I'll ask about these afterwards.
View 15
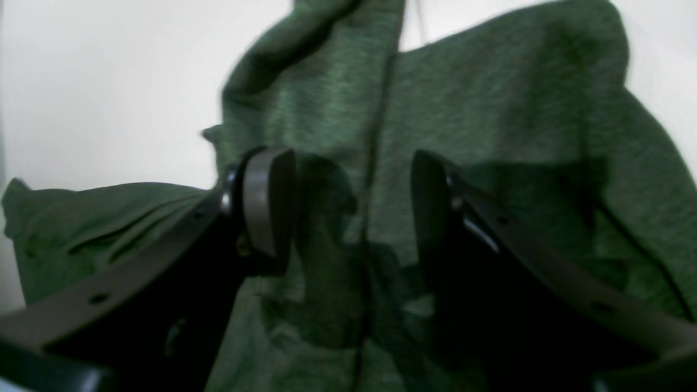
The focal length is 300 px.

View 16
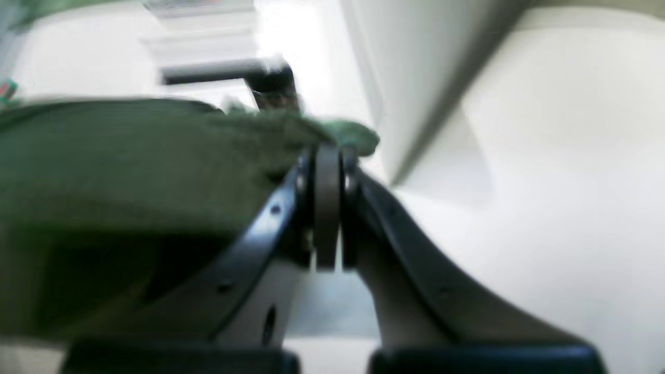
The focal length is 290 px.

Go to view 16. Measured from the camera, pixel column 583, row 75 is 620 millimeters away.
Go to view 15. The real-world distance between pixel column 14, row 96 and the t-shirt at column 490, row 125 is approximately 405 millimeters.
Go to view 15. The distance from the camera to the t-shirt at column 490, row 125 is 97 millimeters.
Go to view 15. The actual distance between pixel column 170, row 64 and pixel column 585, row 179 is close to 213 millimeters.
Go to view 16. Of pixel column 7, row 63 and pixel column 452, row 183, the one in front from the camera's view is pixel column 452, row 183.
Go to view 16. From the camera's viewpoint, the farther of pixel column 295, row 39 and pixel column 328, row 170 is pixel column 295, row 39.
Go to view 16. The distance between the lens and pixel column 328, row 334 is 425 millimeters.
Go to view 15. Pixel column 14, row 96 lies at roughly 272 millimeters from the camera.
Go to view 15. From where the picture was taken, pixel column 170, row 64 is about 178 millimeters away.
